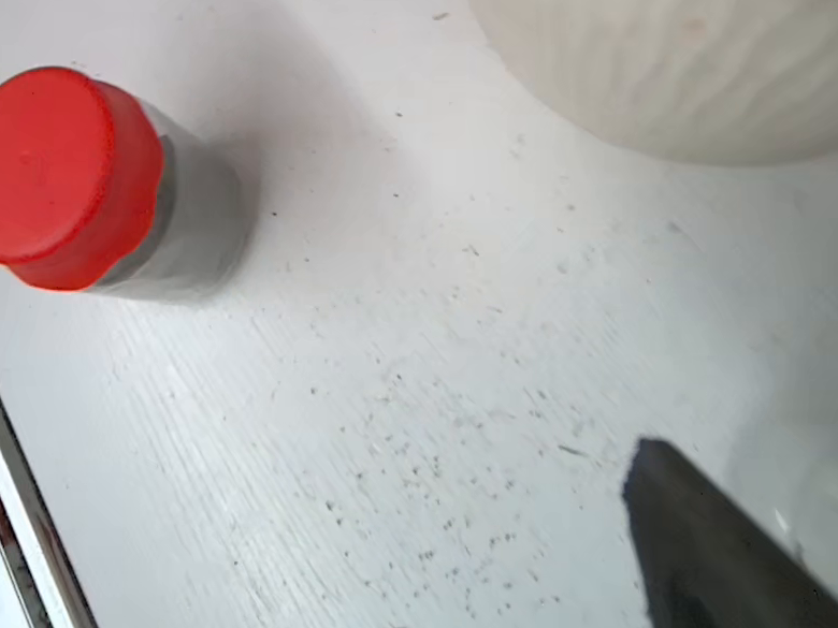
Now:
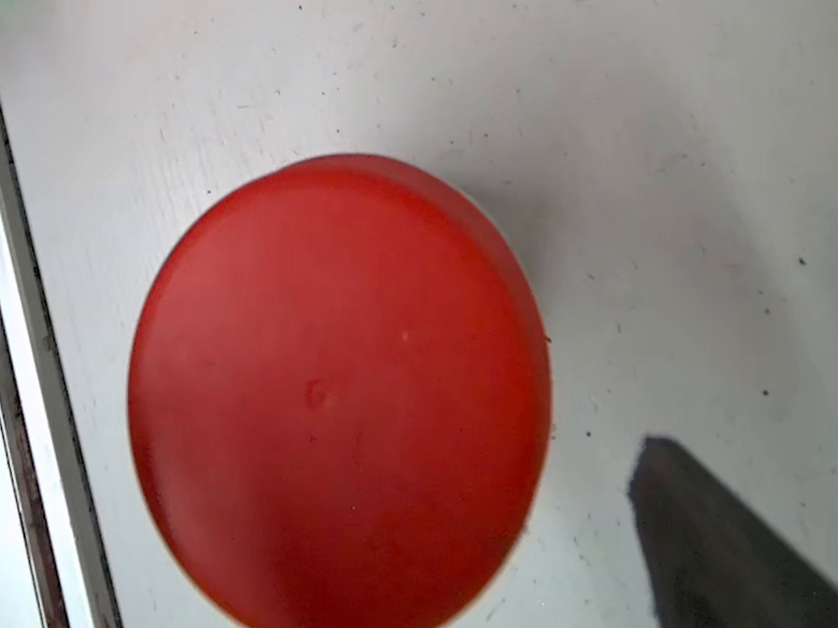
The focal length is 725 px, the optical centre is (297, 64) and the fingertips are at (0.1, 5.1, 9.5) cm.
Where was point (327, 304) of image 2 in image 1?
[25, 122]
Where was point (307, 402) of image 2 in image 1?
[23, 162]
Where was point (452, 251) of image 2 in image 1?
[87, 89]
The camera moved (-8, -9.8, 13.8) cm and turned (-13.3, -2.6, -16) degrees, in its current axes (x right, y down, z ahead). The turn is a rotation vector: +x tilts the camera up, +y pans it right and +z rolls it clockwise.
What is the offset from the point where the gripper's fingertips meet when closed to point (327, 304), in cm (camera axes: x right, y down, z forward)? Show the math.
Same point in image 1: (25, 122)
Lens distortion: small
With the camera's turn undone = (25, 122) rotated by (13.3, 2.6, 16) degrees = (75, -118)
Parallax in y = -118 − 304 = -422 px
Pixels from centre = -118 − 64 = -182 px
Depth = (focal length × move down − pixels from centre × move ahead) / parallax = (725 × (-9.8) − (-182) × 13.8) / (-422) = (-7105 − (-2511.6)) / (-422) = -4593.4 / (-422) = 10.9 cm
Right of the camera ≈ 0.4 cm
Down from the camera ≈ 3.4 cm
From the fingertips = (right, down, depth) − fingertips = (0.4, 3.4, 10.9) − (0.1, 5.1, 9.5) = (0.3, -1.7, 1.4) cm
If I closed now, would that point be between the fingertips? no
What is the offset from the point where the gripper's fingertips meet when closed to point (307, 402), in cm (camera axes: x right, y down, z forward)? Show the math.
Same point in image 1: (23, 162)
Lens distortion: small
With the camera's turn undone = (23, 162) rotated by (13.3, 2.6, 16) degrees = (65, -79)
Parallax in y = -79 − 402 = -481 px
Pixels from centre = -79 − 64 = -143 px
Depth = (focal length × move down − pixels from centre × move ahead) / parallax = (725 × (-9.8) − (-143) × 13.8) / (-481) = (-7105 − (-1973.4)) / (-481) = -5131.6 / (-481) = 10.7 cm
Right of the camera ≈ 0.1 cm
Down from the camera ≈ 4.7 cm
From the fingertips = (right, down, depth) − fingertips = (0.1, 4.7, 10.7) − (0.1, 5.1, 9.5) = (0.0, -0.4, 1.2) cm
If I closed now, would that point be between the fingertips? maybe
